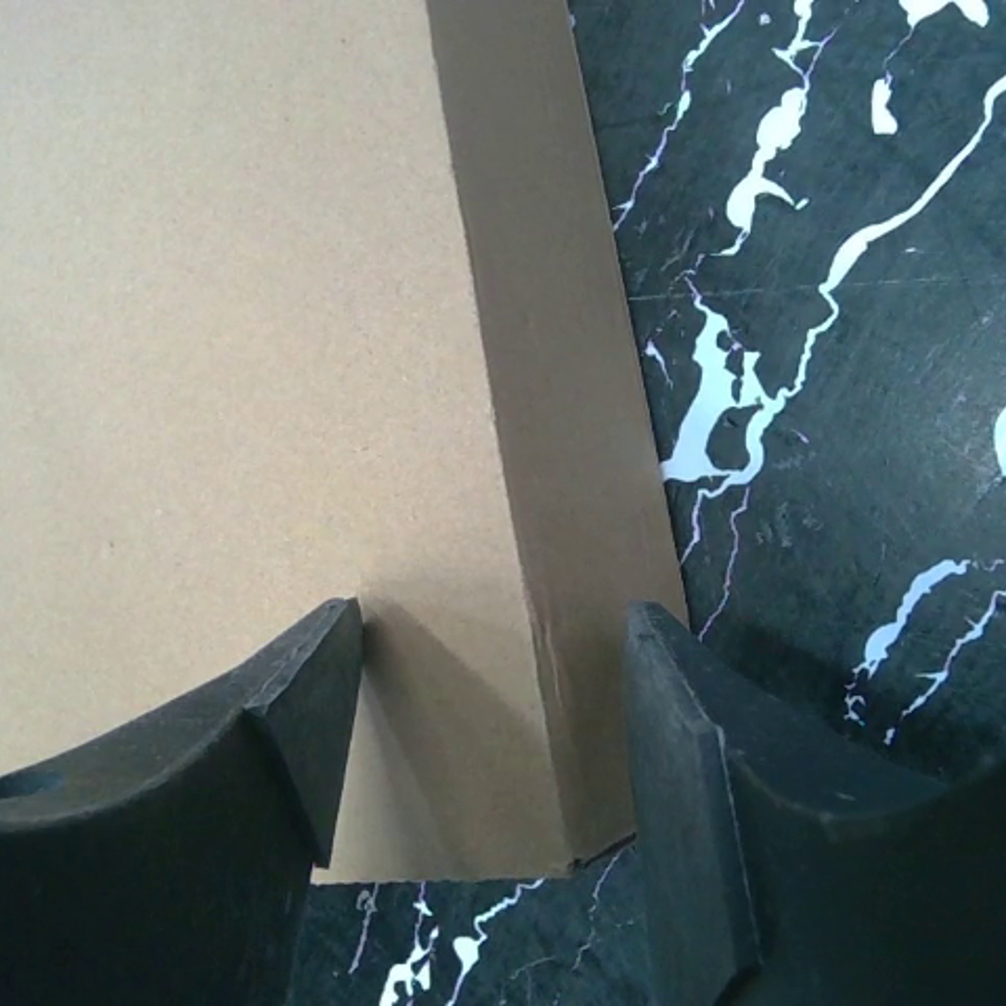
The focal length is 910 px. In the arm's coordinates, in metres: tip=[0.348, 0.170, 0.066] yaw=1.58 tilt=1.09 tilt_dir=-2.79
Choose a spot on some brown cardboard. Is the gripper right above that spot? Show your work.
Brown cardboard: at (283, 399)
Spot straight below the gripper: (488, 619)
Error right in the image ≈ -0.037 m
Error up in the image ≈ 0.039 m
Image right, in the arm's axes = (cos(yaw), sin(yaw)) = (cos(1.58), sin(1.58)) = (-0.009, 1.000)
Image up, in the arm's axes = (-sin(yaw), cos(yaw)) = (-1.000, -0.009)
Move = error right × image right + error up × image up = -0.037 × (-0.009, 1.000) + 0.039 × (-1.000, -0.009) = (-0.039, -0.037) m
Goal = tip + move = (0.348, 0.170) + (-0.039, -0.037) = (0.309, 0.133) m
Length of the move = √((-0.039)² + (-0.037)²) = 0.054 m
Lined up (within 0.02 m)? 0.054 ≥ 0.02, so no
